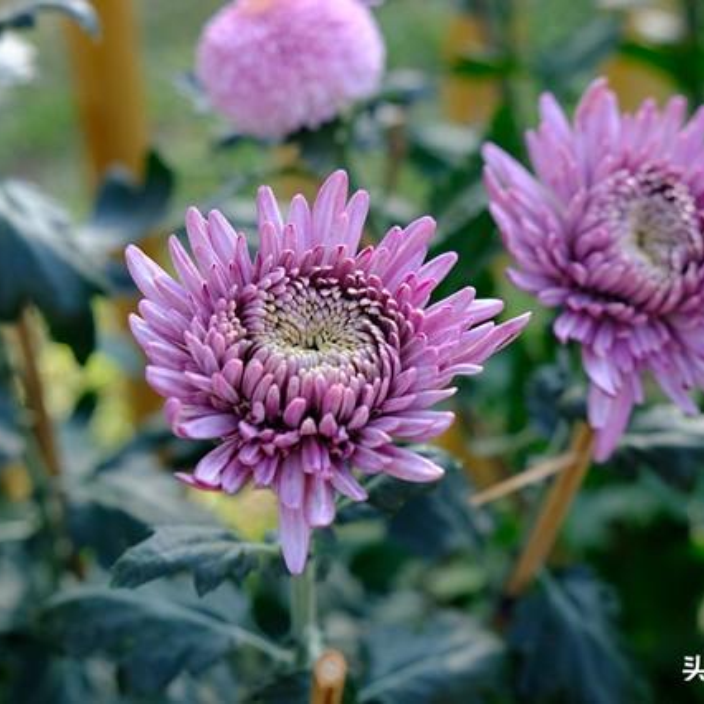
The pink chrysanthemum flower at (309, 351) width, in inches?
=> roughly 3.7 inches
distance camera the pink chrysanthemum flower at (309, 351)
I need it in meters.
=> roughly 0.435 meters
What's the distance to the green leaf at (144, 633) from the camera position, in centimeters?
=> roughly 52.7 centimeters
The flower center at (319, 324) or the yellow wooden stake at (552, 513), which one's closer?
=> the flower center
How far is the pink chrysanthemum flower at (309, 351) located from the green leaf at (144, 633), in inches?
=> roughly 5.2 inches
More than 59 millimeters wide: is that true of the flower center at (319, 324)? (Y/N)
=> N
